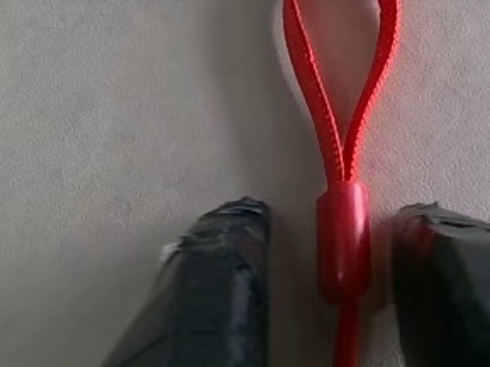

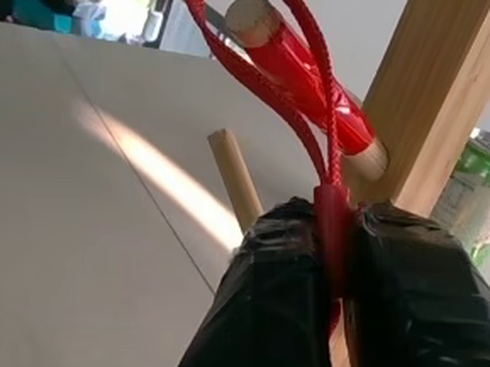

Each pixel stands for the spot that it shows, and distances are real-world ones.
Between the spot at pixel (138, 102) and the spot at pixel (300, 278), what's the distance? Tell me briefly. That's roughly 20.4 in.
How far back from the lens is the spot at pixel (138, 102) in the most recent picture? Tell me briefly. 22.6 in, roughly.
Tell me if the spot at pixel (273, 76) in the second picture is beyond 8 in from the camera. no
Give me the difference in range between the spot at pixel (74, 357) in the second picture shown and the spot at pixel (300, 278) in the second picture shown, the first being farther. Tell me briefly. I'd say 8.7 in.
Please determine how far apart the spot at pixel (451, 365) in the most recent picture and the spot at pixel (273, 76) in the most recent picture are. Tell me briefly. That's roughly 1.9 in.
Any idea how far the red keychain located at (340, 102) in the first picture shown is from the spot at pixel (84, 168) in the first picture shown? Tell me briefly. Around 1.7 in.
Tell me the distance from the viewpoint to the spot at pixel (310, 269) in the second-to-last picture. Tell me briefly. Maybe 4.0 in.
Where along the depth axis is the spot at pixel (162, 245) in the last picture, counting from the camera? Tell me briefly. 15.6 in, roughly.
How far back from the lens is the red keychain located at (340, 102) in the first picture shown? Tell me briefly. Roughly 4.4 in.
